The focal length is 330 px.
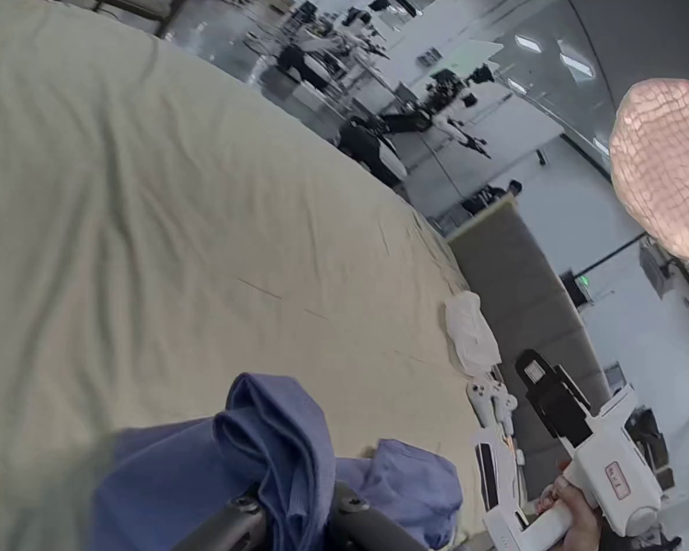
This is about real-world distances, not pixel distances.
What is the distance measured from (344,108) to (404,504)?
4385mm

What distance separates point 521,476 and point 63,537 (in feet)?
3.67

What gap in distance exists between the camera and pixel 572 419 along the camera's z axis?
0.28 metres

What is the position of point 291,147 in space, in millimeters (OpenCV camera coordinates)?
(-123, -327, 797)

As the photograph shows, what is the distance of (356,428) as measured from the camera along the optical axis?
15.98 inches

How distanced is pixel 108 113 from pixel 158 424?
45.8cm

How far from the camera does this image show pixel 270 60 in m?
3.61

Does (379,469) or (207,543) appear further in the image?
(379,469)

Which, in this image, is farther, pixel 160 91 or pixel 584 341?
pixel 584 341

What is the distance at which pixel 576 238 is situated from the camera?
7197 millimetres

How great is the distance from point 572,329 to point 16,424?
129.5 centimetres

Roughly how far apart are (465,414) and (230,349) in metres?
0.60

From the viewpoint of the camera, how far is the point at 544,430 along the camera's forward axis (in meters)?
0.86

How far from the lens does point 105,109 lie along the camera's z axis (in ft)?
1.27

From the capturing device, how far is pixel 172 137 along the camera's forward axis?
46.5 cm

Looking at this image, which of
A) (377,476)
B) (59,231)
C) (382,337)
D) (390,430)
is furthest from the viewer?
(382,337)

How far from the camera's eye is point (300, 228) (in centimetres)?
58.2

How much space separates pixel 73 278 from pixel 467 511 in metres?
0.71

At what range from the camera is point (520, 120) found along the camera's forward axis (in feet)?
9.42

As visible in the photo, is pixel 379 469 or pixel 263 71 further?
pixel 263 71

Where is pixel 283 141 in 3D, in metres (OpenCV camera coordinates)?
(-0.142, -0.337, 0.781)

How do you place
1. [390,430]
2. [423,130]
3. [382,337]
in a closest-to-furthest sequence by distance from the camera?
[390,430]
[382,337]
[423,130]

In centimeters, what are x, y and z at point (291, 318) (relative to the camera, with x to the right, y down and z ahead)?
(-7.0, 5.6, 43.1)
